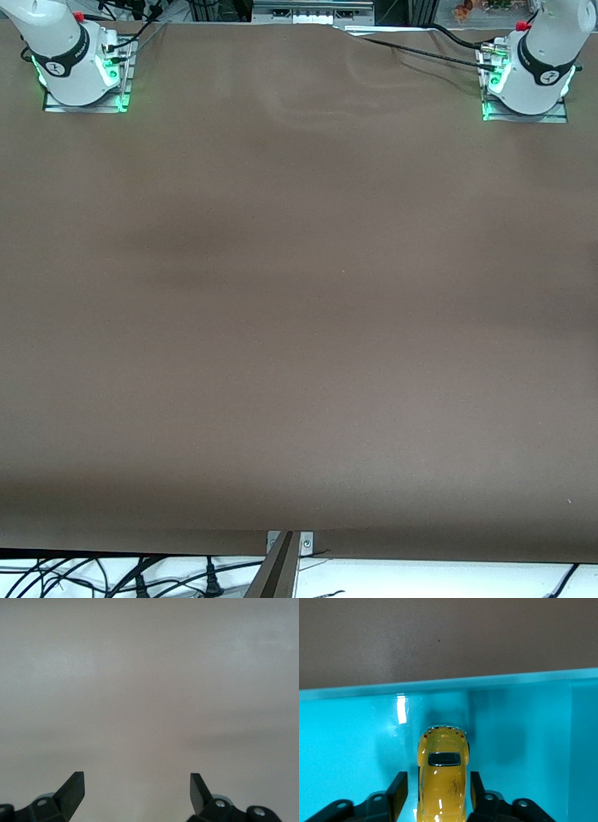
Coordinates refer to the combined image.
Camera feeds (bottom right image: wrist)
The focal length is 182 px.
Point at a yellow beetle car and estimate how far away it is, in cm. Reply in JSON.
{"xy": [442, 777], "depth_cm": 13.9}
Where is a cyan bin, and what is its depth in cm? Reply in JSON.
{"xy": [351, 738], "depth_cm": 17.1}
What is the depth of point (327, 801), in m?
0.18
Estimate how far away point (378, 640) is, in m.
0.16
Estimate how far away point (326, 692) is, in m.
0.16
